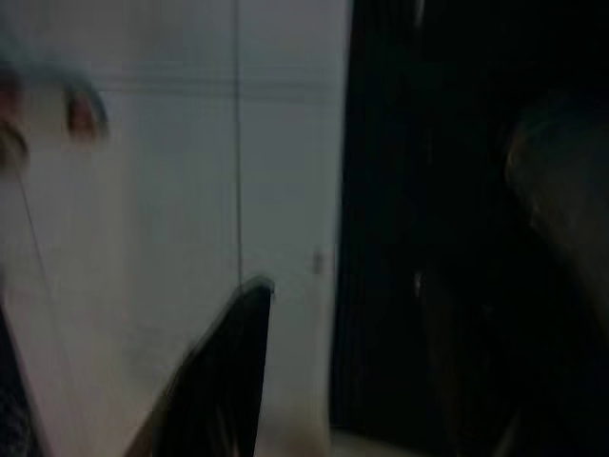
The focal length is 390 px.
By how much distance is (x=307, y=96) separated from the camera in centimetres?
40.6

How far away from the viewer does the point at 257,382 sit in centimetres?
8.6

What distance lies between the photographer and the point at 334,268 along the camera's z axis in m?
0.44

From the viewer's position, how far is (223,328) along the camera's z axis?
7.9 cm
